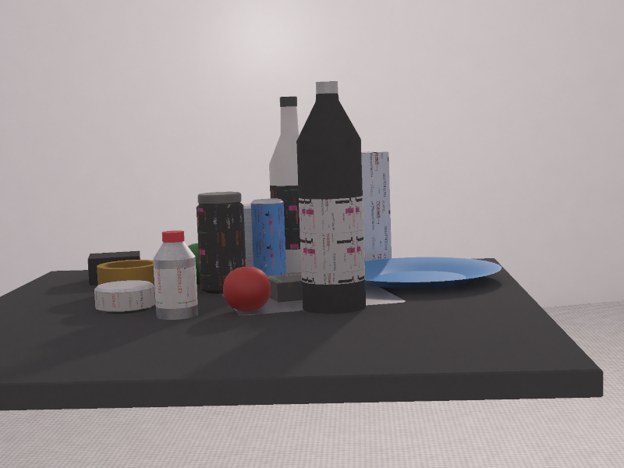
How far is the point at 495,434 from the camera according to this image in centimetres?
344.0

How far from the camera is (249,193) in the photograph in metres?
5.200

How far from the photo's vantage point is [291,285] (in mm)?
1452

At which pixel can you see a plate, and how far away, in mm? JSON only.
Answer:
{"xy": [426, 271], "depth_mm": 1654}

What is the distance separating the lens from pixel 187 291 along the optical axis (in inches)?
53.32

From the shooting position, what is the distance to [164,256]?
1347mm

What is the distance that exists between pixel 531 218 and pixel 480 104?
0.700 m

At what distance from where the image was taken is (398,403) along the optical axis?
3845 millimetres

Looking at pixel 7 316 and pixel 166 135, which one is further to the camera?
pixel 166 135

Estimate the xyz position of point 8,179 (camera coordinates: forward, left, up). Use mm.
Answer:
(4937, 1494, 267)

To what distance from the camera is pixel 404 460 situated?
320.9 cm

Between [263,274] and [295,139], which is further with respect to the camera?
[295,139]

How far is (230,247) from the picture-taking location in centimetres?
152.9

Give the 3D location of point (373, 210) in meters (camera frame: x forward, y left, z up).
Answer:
(1.704, -0.104, 0.039)

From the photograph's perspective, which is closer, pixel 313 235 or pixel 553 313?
pixel 313 235

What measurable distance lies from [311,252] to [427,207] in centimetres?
411.6

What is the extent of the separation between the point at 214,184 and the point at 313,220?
3.855m

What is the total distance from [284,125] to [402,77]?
3.688 m
